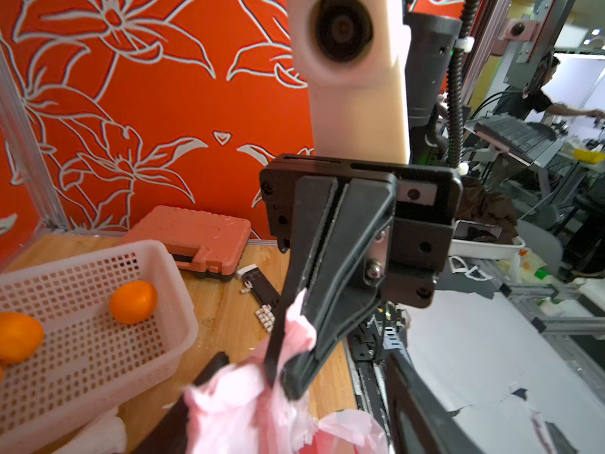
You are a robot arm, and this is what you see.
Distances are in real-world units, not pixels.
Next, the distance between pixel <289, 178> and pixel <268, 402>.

about 0.094 m

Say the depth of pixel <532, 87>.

about 0.555 m

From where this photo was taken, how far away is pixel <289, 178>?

about 0.137 m

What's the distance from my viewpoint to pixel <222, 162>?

about 0.684 m

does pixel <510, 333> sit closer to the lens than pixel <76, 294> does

no

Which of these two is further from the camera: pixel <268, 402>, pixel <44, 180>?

pixel <44, 180>

